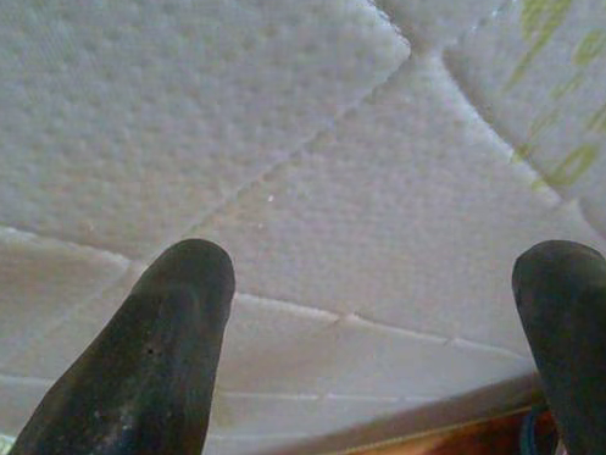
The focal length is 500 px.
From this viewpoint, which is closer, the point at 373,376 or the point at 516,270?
the point at 516,270

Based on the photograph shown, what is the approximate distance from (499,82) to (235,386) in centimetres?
20.5

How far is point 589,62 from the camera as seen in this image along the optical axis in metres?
0.12

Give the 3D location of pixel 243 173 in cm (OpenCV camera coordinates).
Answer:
(-1.5, -1.3, 12.5)

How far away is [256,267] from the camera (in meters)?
0.16

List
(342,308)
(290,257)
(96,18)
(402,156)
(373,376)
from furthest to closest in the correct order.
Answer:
1. (373,376)
2. (342,308)
3. (290,257)
4. (402,156)
5. (96,18)

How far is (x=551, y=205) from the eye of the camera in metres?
0.17

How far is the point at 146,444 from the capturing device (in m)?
0.06

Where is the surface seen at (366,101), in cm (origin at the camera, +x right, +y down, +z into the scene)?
(1.4, -2.8, 11.2)

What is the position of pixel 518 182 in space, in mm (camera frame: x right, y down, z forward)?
(67, -14, 151)

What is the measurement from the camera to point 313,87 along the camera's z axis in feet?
0.35

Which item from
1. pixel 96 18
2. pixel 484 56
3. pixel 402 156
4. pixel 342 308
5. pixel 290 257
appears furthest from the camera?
pixel 342 308

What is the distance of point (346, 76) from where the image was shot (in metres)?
0.11

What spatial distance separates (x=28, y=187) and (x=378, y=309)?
138 millimetres

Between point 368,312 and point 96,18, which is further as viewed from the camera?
point 368,312

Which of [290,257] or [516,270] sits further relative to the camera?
[290,257]

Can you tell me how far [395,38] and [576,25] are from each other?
0.04 metres

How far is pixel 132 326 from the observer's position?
2.72 inches

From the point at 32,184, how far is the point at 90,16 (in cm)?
4.6

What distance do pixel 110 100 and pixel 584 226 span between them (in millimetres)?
172

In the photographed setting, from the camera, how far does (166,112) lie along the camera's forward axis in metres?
0.11

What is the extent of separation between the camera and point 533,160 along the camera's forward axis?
0.469 ft

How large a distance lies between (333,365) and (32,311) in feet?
0.49
